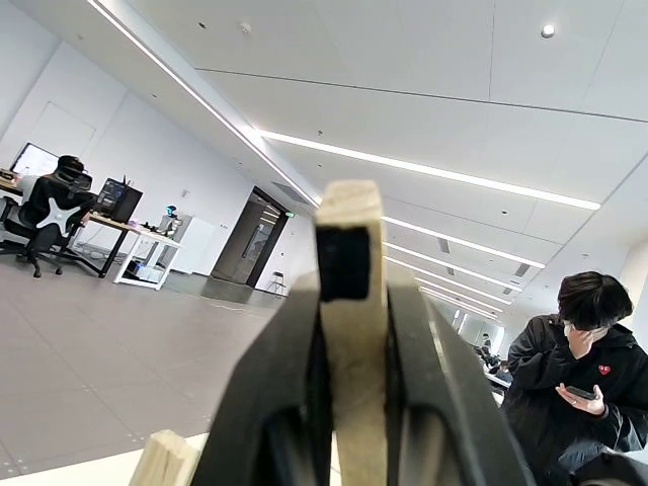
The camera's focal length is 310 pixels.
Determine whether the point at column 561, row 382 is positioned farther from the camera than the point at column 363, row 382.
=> Yes.
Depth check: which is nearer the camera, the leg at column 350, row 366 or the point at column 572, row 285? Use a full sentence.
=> The nearer to the camera, of the leg at column 350, row 366 and the point at column 572, row 285, is the leg at column 350, row 366.
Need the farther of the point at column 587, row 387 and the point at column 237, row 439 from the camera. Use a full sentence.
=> Of the point at column 587, row 387 and the point at column 237, row 439, the camera is farther from the point at column 587, row 387.
